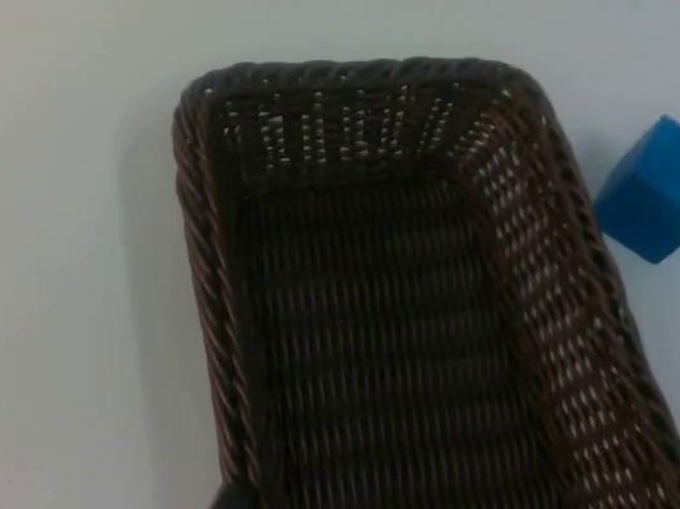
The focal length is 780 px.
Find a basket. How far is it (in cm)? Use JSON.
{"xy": [443, 420], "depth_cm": 38.5}
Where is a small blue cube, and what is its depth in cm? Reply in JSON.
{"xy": [642, 204], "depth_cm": 41.9}
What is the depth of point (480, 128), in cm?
41.5
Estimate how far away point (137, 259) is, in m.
0.40
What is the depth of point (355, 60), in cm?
47.6
